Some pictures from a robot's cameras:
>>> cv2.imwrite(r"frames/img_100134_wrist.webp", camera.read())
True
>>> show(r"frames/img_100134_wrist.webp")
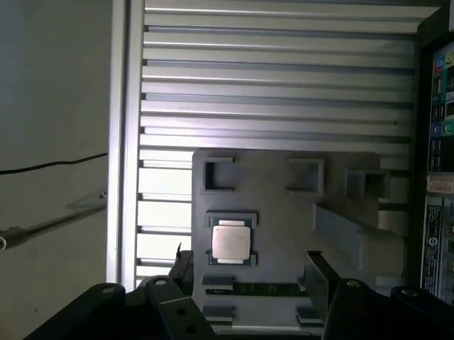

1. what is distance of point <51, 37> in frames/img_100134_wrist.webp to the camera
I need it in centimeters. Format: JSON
{"answer_cm": 117}
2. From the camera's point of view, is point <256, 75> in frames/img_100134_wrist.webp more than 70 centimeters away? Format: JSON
{"answer": false}
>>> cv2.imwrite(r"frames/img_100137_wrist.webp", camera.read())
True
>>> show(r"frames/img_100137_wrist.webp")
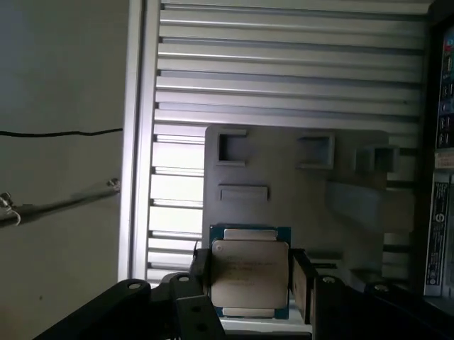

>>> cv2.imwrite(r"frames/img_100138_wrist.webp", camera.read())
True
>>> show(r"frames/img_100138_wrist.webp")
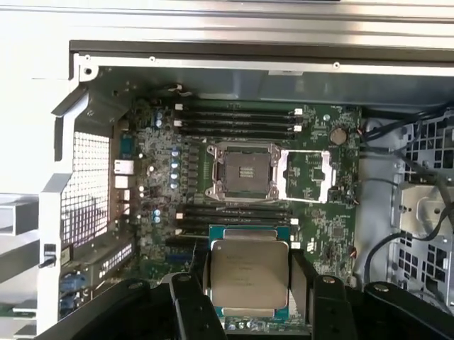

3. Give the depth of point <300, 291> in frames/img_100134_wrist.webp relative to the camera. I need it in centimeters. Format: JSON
{"answer_cm": 31}
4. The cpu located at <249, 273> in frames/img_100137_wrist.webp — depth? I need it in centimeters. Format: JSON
{"answer_cm": 16}
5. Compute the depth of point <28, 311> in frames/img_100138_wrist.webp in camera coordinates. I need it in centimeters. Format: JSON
{"answer_cm": 37}
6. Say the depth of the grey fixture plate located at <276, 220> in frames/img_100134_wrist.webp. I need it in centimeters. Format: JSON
{"answer_cm": 33}
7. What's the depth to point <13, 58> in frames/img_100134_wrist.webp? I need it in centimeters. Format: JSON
{"answer_cm": 118}
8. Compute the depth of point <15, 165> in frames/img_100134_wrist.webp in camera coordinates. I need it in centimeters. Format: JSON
{"answer_cm": 119}
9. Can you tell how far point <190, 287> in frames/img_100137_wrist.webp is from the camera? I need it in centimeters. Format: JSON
{"answer_cm": 11}
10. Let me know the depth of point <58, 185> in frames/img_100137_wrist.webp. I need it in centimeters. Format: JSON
{"answer_cm": 121}
